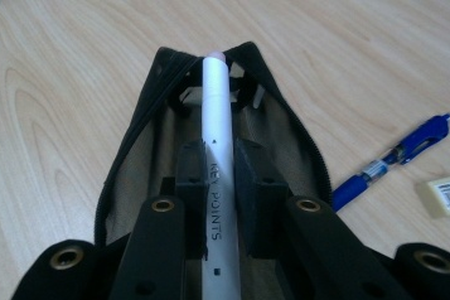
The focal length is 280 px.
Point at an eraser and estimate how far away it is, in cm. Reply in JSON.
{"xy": [439, 192], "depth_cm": 17.1}
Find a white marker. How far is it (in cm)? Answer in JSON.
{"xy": [221, 285], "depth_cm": 8.4}
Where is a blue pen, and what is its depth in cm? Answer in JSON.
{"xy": [429, 134], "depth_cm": 19.3}
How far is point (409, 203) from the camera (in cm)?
18.1
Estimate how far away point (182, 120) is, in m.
0.212
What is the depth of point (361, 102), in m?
0.217
